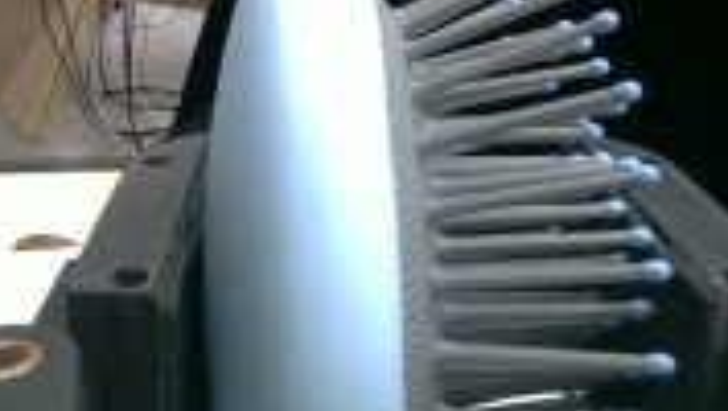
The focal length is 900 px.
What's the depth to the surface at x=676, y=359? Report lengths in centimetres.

8.7cm.

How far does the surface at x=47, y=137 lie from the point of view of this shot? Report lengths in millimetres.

1710mm.

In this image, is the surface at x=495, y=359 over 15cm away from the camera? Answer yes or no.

No.

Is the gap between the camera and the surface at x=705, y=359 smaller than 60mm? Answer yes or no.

No.

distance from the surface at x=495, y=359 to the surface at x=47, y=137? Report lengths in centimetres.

175.0cm.

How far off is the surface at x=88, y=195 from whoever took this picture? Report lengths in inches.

21.5in.

